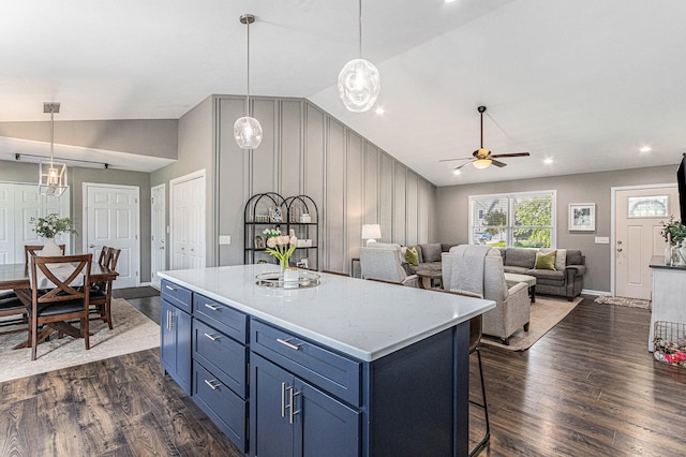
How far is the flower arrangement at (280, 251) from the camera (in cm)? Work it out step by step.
Edges: (282, 232), (282, 270)
Real size ≈ 25.9 cm
Size in pixels = 270 - 232 = 38 px
Focal length ≈ 350 px
Distance from the camera = focal length × real size / size in pixels = 350 × 25.9 / 38 = 238.6 cm
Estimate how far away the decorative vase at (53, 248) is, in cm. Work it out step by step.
Edges: (41, 250), (63, 250)
Real size ≈ 26.3 cm
Size in pixels = 63 - 41 = 22 px
Distance from the camera = focal length × real size / size in pixels = 350 × 26.3 / 22 = 418.4 cm
